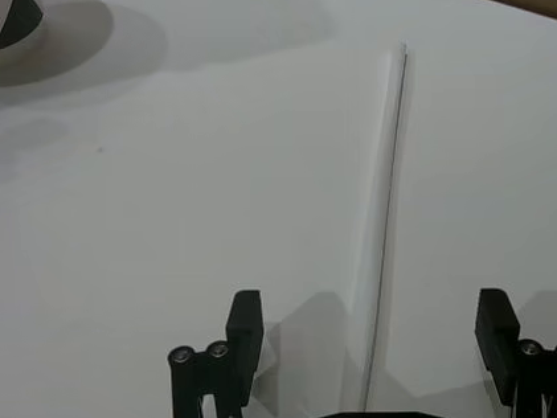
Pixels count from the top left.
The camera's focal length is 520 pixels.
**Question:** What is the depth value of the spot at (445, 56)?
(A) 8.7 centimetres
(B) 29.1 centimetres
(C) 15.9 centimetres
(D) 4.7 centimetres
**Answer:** B

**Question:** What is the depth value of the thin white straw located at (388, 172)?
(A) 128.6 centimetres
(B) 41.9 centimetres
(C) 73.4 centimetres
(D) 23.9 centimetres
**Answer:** D

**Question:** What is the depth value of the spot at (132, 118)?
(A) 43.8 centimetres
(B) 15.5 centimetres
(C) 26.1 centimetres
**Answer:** C

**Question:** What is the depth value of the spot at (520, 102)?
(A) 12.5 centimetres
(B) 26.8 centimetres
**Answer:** B

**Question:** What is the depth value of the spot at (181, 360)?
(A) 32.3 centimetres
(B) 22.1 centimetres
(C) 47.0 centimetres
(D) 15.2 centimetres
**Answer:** D

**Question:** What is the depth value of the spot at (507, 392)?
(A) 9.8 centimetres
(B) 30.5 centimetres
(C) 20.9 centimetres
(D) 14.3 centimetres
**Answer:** D

